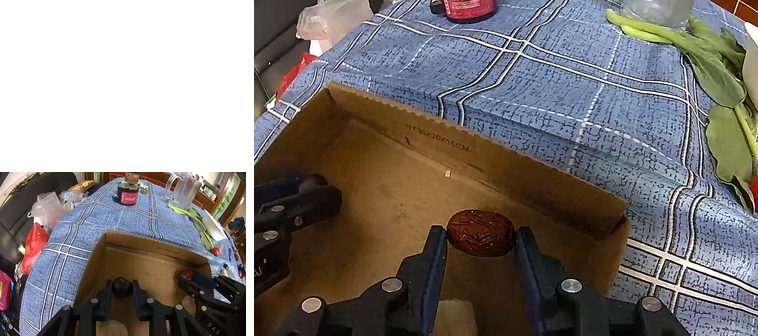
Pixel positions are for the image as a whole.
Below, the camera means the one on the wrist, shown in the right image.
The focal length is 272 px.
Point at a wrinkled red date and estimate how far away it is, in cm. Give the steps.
Location: (480, 232)
Edge pixels: (478, 258), (483, 210)
Size in the image = √((483 − 478)² + (258 − 210)²) = 48 px
Real size ≈ 2.1 cm
Depth = focal length × real size / size in the image = 272 × 2.1 / 48 = 11.9 cm
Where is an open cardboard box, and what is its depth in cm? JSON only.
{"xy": [526, 176], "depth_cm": 12.0}
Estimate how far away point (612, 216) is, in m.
0.100
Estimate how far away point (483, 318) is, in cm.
11.3
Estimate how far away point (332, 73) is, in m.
0.226
